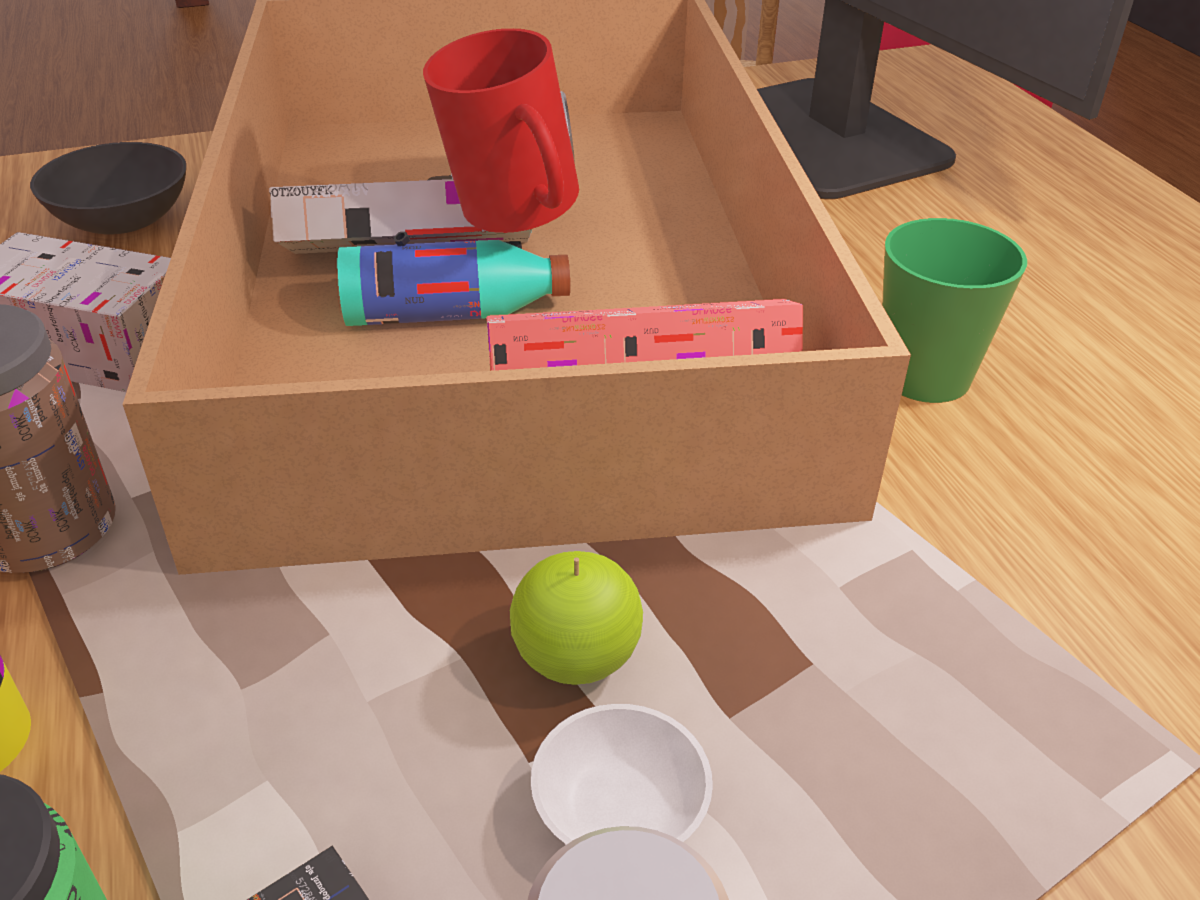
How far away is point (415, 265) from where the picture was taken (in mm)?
778

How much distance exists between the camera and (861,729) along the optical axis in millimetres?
550

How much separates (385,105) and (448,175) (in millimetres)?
148

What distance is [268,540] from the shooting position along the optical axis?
616 mm

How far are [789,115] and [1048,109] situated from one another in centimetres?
27.6

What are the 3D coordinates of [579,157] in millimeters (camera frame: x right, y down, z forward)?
(-19, -269, 1027)

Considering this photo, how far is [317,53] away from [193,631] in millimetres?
639

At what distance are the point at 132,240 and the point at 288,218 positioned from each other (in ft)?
0.642

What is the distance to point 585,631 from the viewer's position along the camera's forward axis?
0.530 meters

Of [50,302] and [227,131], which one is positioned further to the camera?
[227,131]

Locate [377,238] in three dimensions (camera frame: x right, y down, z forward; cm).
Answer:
(-16.3, -15.5, 81.9)

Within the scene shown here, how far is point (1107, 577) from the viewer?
636 mm

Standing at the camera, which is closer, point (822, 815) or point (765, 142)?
point (822, 815)

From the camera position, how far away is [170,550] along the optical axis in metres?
0.638

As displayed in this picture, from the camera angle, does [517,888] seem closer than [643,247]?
Yes

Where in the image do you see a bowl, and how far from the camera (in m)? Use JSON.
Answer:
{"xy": [621, 774], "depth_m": 0.524}

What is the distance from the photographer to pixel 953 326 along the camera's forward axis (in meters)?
0.708

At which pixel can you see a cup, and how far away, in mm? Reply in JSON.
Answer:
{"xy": [946, 311], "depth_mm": 701}

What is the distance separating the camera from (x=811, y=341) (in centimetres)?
73.0
